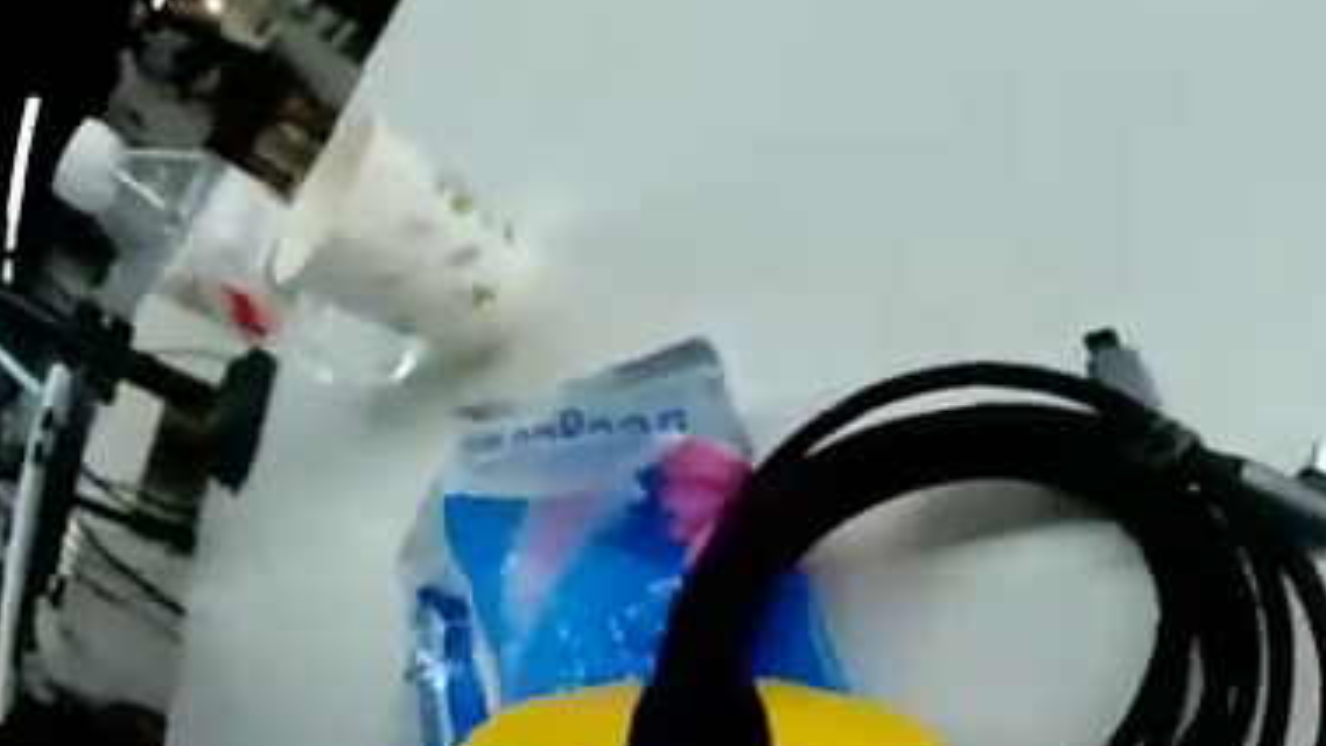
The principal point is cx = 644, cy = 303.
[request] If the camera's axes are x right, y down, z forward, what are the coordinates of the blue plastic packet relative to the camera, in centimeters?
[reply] (-2.2, 3.8, 15.9)
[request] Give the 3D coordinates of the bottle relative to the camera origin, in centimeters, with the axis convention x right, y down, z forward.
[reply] (-18.4, -4.1, 23.7)
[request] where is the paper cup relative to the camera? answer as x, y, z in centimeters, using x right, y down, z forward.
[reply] (-9.2, -3.0, 22.2)
